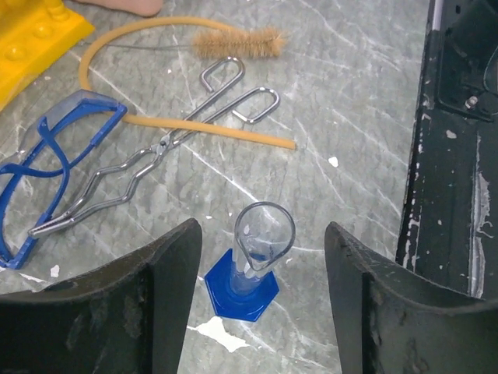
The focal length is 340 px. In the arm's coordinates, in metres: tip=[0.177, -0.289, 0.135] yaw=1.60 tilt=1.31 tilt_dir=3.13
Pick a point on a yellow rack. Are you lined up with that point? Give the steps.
Yellow rack: at (9, 42)
Where the gripper would land if lowered vertically: (246, 277)
Gap right in the picture: about -0.220 m
Gap up in the picture: about 0.193 m
Picture right, in the arm's axes = (cos(yaw), sin(yaw)) = (cos(1.60), sin(1.60)) = (-0.029, 1.000)
Picture up, in the arm's axes = (-sin(yaw), cos(yaw)) = (-1.000, -0.029)
Move = gap right * picture right + gap up * picture up = -0.220 * (-0.029, 1.000) + 0.193 * (-1.000, -0.029) = (-0.187, -0.226) m
New position = tip + move = (0.177, -0.289) + (-0.187, -0.226) = (-0.010, -0.515) m
Length of the move = sqrt((-0.187)^2 + (-0.226)^2) = 0.293 m
Lined up (within 0.02 m)? 0.293 >= 0.02, so no
